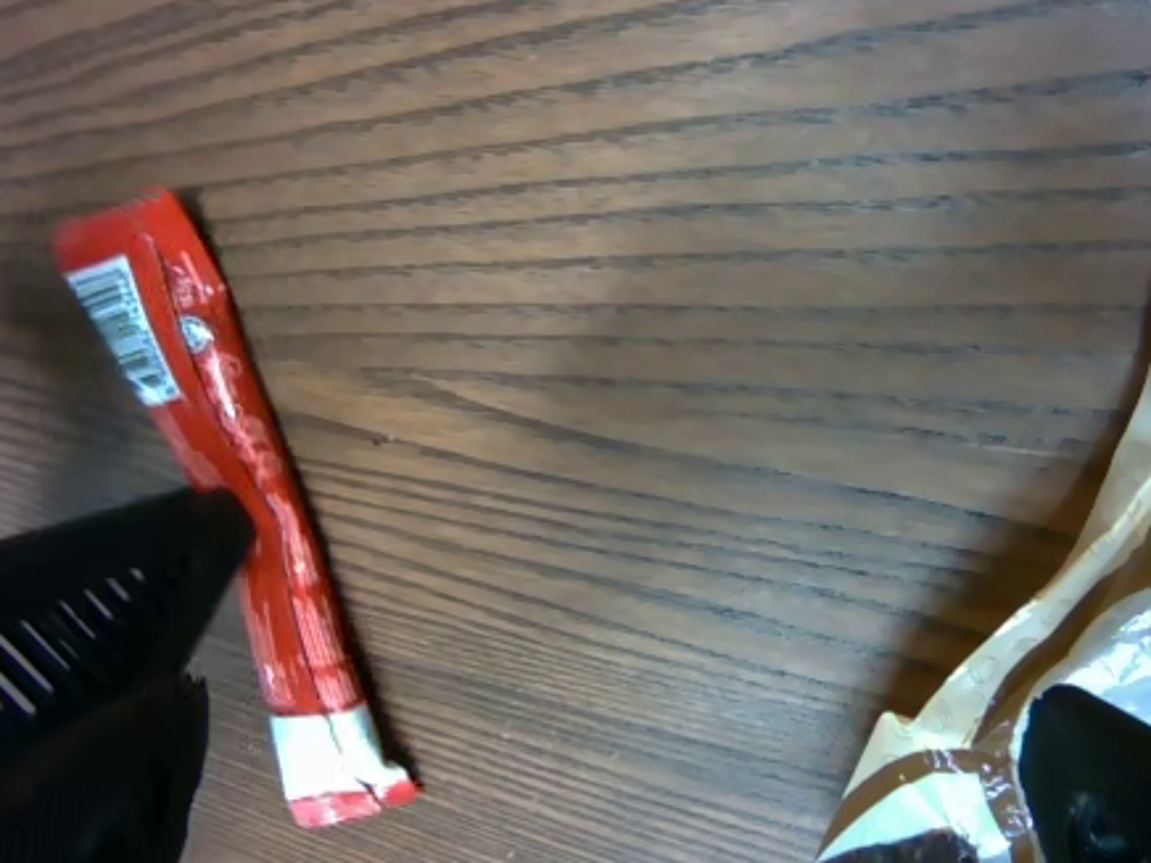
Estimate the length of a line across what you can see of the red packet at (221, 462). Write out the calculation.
True size ~ 15.7 cm
Opposite edges: (114, 208), (371, 813)
Size in the image = sqrt((371 - 114)**2 + (813 - 208)**2) = 657 px
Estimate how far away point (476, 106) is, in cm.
15.4
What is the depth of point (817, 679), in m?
0.16
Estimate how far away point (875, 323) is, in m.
0.14
